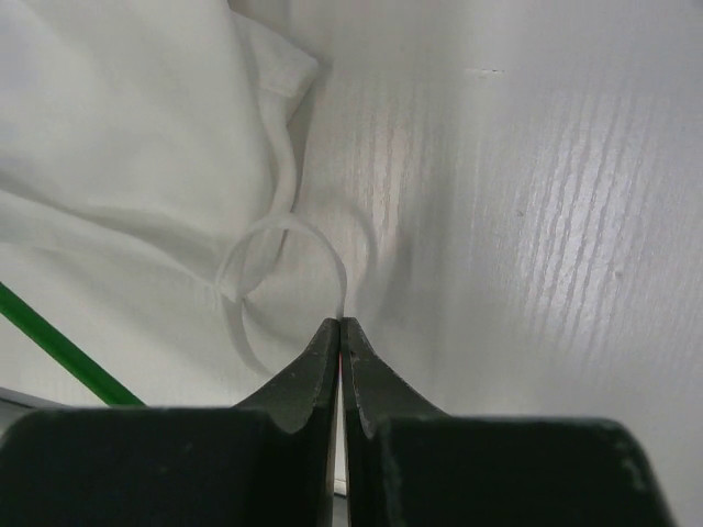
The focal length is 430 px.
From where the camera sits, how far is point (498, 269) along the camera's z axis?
6.04 inches

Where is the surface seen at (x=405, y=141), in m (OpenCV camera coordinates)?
(0.019, -0.044, 0.150)

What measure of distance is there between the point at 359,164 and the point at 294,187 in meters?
0.026

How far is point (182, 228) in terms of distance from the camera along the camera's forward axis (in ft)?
0.584

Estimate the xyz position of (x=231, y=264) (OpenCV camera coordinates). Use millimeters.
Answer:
(-49, -1, 176)

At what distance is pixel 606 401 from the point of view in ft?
0.510

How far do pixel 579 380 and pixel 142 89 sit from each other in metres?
0.198

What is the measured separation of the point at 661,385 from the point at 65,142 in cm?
25.3

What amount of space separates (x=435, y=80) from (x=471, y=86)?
0.012 meters

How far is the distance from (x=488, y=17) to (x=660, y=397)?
0.142 meters

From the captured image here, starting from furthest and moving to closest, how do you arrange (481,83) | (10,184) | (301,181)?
1. (10,184)
2. (301,181)
3. (481,83)

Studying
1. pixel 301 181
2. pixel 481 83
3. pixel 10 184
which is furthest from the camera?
pixel 10 184

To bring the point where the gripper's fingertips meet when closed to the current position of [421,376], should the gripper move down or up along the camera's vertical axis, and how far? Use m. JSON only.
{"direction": "down", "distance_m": 0.023}

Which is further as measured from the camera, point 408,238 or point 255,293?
point 255,293

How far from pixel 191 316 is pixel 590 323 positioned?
162mm

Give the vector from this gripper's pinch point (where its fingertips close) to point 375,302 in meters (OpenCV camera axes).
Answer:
(0.013, -0.006, 0.020)

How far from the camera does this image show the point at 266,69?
0.488 feet

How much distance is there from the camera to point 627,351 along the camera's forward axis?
0.489 ft

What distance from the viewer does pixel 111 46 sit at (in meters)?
0.164

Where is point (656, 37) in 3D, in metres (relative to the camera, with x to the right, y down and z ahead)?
(0.089, -0.067, 0.124)

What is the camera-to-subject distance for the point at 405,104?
14.7 cm

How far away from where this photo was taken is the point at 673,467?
0.511ft

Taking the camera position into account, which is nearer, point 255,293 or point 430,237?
point 430,237

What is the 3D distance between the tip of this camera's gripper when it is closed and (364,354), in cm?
4.3

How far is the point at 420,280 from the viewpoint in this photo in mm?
162

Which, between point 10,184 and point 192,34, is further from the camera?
point 10,184

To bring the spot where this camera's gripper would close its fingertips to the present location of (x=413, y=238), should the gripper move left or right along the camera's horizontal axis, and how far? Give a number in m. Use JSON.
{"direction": "right", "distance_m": 0.027}
